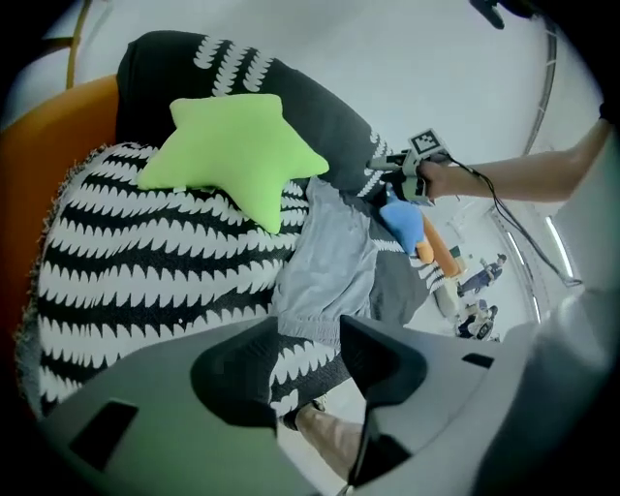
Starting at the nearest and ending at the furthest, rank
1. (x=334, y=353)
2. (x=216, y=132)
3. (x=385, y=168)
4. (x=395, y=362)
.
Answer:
1. (x=395, y=362)
2. (x=216, y=132)
3. (x=334, y=353)
4. (x=385, y=168)

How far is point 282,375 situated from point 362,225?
49.5 centimetres

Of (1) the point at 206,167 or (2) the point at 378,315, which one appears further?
(2) the point at 378,315

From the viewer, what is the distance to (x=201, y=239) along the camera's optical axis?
7.03 inches

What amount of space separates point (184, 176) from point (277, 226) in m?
0.176

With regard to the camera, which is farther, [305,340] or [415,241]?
[415,241]

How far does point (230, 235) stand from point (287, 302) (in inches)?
5.37

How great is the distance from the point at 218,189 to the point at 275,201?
105 millimetres

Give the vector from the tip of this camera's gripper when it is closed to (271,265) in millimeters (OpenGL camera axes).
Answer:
(-65, 22, -100)

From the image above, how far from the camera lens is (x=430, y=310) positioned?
153.6 centimetres

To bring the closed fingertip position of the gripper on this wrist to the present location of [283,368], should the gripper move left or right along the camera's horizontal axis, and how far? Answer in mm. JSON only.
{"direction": "left", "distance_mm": 45}

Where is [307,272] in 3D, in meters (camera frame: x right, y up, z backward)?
(-0.006, -0.048, -0.251)

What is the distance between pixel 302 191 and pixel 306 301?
33.3 centimetres

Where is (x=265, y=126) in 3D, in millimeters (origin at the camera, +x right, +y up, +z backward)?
(-76, 203, -204)

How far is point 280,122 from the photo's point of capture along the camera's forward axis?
21.9 centimetres

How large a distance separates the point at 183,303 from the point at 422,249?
1.009 meters

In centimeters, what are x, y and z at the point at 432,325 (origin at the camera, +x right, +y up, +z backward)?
(152.7, -102.1, -138.3)

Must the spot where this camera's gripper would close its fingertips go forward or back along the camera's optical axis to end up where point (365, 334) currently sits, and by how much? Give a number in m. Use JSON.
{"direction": "back", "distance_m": 0.043}

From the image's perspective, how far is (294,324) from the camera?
0.200 meters

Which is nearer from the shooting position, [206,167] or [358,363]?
[358,363]

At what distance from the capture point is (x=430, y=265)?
832mm

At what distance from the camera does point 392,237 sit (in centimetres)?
60.7

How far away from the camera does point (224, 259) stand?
18.9cm

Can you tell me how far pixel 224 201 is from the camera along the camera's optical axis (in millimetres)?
223

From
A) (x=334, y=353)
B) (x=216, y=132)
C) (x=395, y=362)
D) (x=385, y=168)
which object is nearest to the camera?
(x=395, y=362)

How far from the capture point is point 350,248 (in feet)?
1.250

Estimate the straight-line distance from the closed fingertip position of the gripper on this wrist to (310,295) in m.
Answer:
0.126
